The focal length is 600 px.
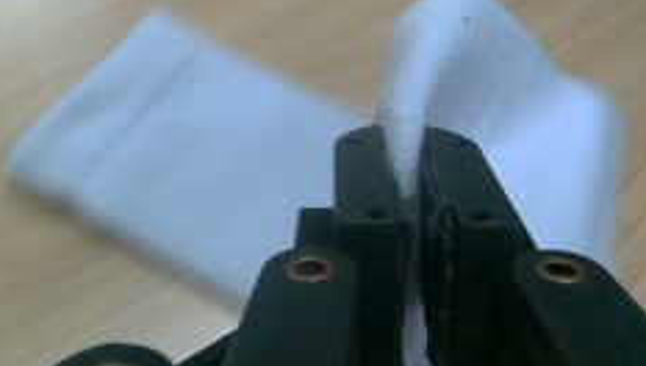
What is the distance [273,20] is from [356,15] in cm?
3.0

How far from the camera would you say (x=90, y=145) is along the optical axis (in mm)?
170

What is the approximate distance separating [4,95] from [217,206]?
0.07m

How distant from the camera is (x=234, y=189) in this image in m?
0.17

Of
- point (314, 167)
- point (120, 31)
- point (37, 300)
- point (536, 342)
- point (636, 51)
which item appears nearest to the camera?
point (536, 342)

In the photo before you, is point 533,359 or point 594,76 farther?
point 594,76

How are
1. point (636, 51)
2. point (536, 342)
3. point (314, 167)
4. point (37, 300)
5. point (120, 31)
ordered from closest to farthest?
point (536, 342) → point (37, 300) → point (314, 167) → point (120, 31) → point (636, 51)

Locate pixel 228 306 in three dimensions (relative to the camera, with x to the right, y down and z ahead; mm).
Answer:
(-24, 32, 155)

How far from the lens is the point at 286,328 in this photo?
66 millimetres

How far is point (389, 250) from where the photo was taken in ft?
0.27

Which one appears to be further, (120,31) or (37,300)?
(120,31)

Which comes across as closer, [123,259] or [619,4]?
[123,259]

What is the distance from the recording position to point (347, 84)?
19.8cm

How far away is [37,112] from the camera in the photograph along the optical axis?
0.585ft

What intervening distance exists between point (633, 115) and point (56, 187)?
188 mm

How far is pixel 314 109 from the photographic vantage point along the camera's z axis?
0.622ft

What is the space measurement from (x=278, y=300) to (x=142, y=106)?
12.5 centimetres

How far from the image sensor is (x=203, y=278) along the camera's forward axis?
0.16 m

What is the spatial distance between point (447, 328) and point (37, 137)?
132mm

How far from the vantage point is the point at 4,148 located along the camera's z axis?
0.17 metres

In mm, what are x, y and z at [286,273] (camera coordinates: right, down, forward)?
(-4, 11, 76)

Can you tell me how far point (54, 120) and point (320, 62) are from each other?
0.271 feet

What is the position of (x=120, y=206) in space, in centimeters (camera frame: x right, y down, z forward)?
(-5.4, 0.6, 16.4)
